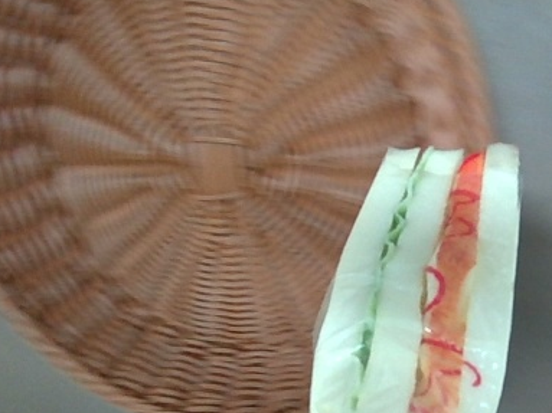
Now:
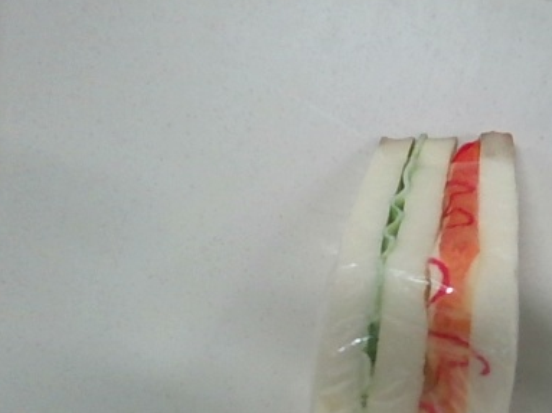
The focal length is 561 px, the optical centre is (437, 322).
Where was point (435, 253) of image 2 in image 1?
moved
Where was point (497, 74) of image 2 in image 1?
out of view
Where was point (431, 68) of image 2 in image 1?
out of view
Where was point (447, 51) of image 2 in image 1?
out of view
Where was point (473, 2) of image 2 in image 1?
out of view
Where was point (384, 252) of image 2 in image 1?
moved
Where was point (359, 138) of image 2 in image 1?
out of view
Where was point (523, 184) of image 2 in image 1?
out of view
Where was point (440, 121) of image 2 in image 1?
out of view
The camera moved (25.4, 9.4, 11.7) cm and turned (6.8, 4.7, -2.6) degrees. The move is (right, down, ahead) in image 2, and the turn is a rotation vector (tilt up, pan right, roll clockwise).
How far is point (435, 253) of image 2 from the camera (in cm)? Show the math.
Same point in image 1: it moved, so can't triangulate
Estimated depth ≈ 16.2 cm
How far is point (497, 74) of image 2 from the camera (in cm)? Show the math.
Same point in image 1: out of view, so can't triangulate
Estimated depth ≈ 18.7 cm
